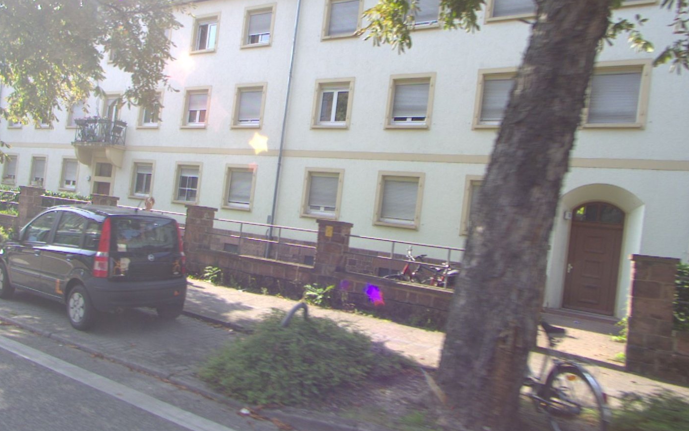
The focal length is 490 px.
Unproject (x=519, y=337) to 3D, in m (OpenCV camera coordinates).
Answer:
(1.37, 0.93, 3.98)

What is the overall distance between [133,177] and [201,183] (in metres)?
4.14

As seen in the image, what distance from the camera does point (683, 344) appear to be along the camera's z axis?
713 cm

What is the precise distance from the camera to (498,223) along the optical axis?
4.12m

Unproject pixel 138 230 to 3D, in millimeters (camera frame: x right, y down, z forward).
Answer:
(-2697, 180, 6115)

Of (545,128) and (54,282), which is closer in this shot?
(545,128)

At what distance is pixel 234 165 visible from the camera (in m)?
18.4

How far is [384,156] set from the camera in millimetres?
15774

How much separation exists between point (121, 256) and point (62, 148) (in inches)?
828

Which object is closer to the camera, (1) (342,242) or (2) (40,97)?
(1) (342,242)

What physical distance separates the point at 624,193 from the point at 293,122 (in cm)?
1018

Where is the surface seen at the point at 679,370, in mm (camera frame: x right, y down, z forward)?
(4530, 2033, 7067)

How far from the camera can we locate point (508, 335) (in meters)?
3.98

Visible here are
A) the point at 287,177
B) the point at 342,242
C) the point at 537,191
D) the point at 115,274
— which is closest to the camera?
the point at 537,191

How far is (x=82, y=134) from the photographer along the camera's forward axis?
848 inches

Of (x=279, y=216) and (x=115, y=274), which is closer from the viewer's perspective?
(x=115, y=274)

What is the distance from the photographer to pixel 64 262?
5.70 m

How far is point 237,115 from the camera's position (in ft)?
61.3

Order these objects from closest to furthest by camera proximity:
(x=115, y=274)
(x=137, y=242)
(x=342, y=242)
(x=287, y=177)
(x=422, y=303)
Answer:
1. (x=115, y=274)
2. (x=137, y=242)
3. (x=422, y=303)
4. (x=342, y=242)
5. (x=287, y=177)

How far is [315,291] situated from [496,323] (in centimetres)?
577

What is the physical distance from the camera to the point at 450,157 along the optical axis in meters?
14.9

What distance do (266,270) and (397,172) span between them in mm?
6752

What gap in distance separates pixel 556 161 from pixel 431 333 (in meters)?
4.67
